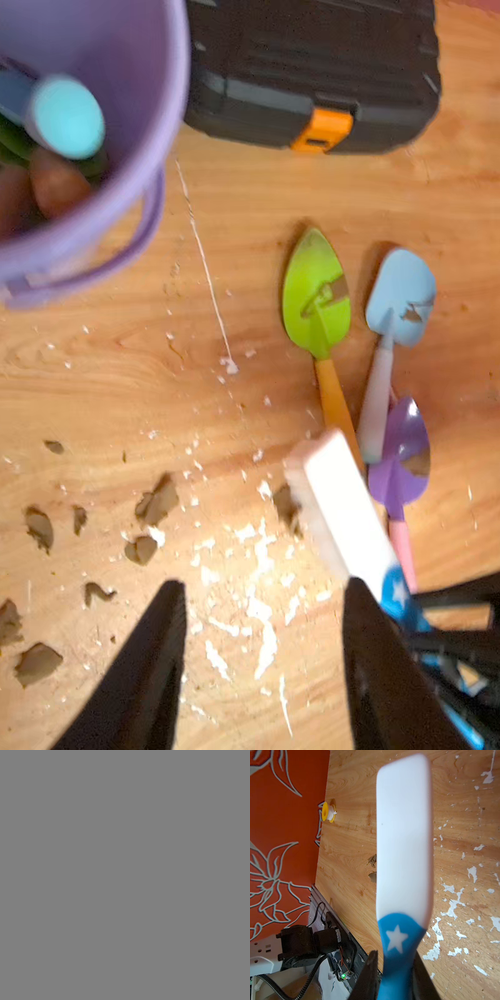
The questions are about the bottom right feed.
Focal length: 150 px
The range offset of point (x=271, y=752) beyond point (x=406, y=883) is forty-five centimetres.
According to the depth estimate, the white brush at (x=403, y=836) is seven centimetres from the camera.
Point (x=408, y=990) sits six centimetres from the camera.
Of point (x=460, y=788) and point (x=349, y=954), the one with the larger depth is point (x=349, y=954).
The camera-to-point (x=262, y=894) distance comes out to sixty-two centimetres.
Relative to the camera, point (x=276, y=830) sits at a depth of fifty-eight centimetres.
